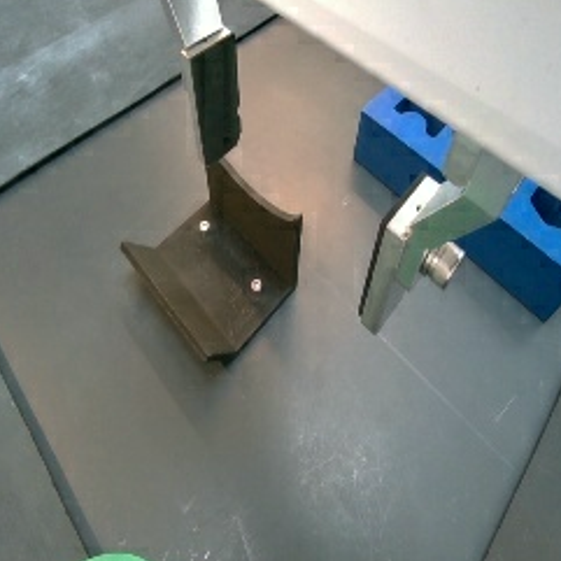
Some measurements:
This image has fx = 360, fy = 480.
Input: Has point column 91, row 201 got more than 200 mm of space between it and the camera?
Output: Yes
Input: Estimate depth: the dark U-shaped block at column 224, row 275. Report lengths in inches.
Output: Roughly 13 in
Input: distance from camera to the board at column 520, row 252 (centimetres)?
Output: Roughly 32 cm
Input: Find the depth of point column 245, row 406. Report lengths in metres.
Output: Roughly 0.29 m
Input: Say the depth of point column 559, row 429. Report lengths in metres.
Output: Roughly 0.28 m
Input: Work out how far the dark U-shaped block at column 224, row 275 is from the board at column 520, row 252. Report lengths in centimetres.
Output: Roughly 26 cm
